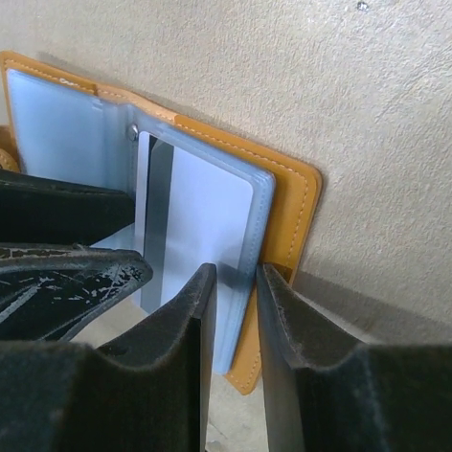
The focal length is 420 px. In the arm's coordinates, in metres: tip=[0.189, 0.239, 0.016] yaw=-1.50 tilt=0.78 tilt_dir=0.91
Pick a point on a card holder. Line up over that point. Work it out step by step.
Card holder: pixel (124, 107)
Going straight down, the gripper lands at: (238, 270)
Offset right in the image ~ -0.056 m
Offset up in the image ~ 0.052 m
Image right, in the arm's axes = (cos(yaw), sin(yaw)) = (cos(-1.50), sin(-1.50)) = (0.071, -0.997)
Image up, in the arm's axes = (-sin(yaw), cos(yaw)) = (0.997, 0.071)
Move = offset right * image right + offset up * image up = -0.056 * (0.071, -0.997) + 0.052 * (0.997, 0.071) = (0.048, 0.060) m
Target = tip + move = (0.189, 0.239) + (0.048, 0.060) = (0.237, 0.299) m
Distance to move = sqrt(0.048**2 + 0.060**2) = 0.077 m
Lined up already (within 0.02 m)? 0.077 >= 0.02, so no
